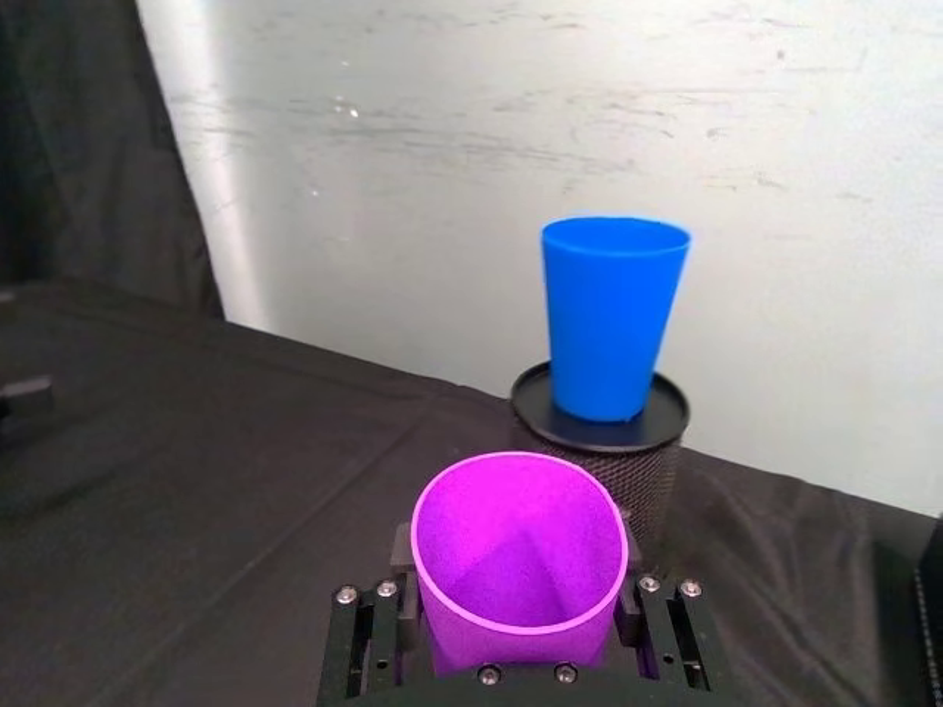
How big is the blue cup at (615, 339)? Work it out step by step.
Physical size ≈ 9.5 cm
Endpoints: (615, 218), (615, 420)
Size in the image = 420 - 218 = 202 px
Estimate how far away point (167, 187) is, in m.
0.83
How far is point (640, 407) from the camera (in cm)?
27.1
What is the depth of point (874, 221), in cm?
54.8
